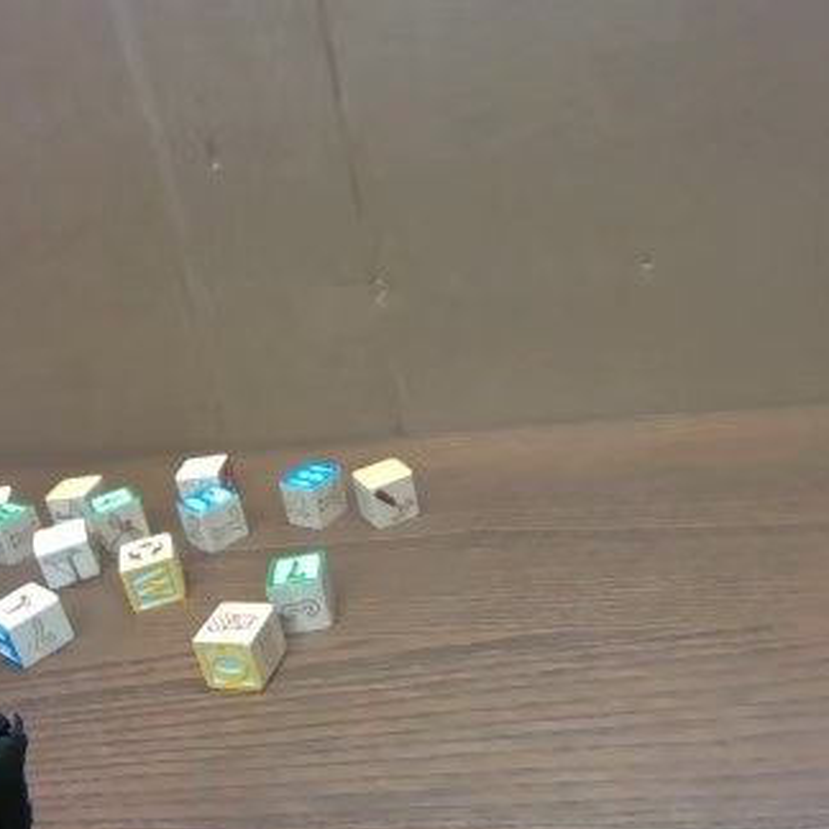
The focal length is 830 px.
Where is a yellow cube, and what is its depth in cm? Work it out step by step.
Location: (149, 564)
Edge pixels: (141, 541), (162, 604)
Size in the image = sqrt((162 - 141)^2 + (604 - 541)^2) = 66 px
True size ≈ 3.9 cm
Depth = focal length * true size / size in the image = 830 * 3.9 / 66 = 49.0 cm
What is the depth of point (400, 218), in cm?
58.6
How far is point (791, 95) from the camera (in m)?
0.52
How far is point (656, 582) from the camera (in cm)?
43.2
